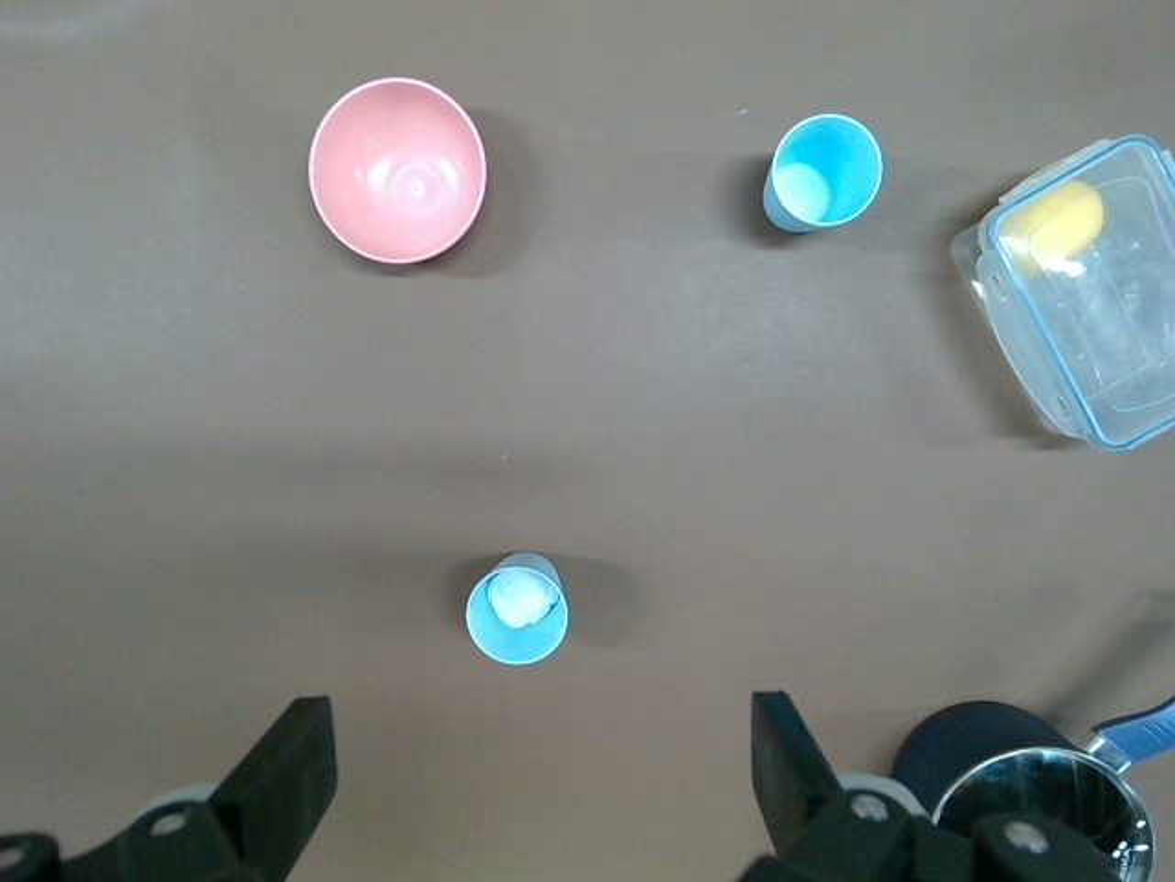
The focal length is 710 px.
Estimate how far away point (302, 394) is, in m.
0.60
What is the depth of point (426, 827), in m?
0.64
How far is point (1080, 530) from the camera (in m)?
0.59
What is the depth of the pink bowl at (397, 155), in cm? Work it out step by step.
Real size ~ 13.4 cm
Edge pixels: (397, 78), (397, 261)
Apparent size = 261 - 78 = 183 px
Distance from the camera = focal length * real size / apparent size = 710 * 13.4 / 183 = 52.0 cm
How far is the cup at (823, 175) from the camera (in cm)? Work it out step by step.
Real size ~ 8.5 cm
Edge pixels: (823, 114), (823, 226)
Apparent size = 226 - 114 = 112 px
Distance from the camera = focal length * real size / apparent size = 710 * 8.5 / 112 = 53.9 cm
